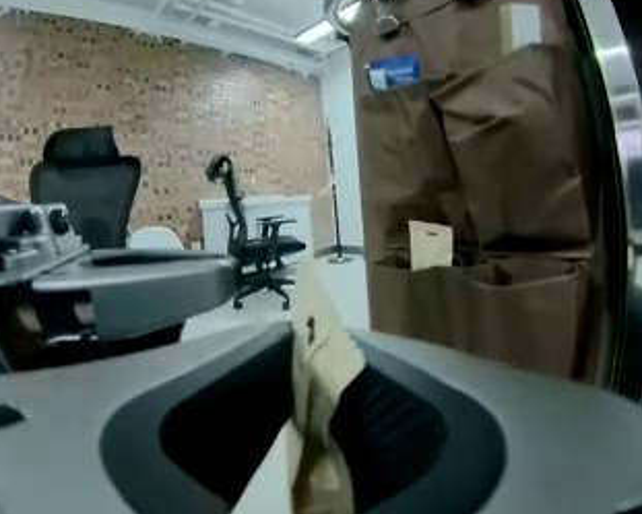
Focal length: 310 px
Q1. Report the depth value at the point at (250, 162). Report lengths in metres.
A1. Roughly 3.13 metres.

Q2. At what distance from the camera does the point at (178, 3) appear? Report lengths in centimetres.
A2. Roughly 197 centimetres.

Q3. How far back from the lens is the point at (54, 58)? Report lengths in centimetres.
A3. I'd say 169 centimetres.

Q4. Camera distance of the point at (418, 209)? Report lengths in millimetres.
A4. About 332 millimetres.

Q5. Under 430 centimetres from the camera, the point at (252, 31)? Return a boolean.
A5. True

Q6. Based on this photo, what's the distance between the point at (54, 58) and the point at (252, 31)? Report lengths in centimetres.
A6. Approximately 200 centimetres.

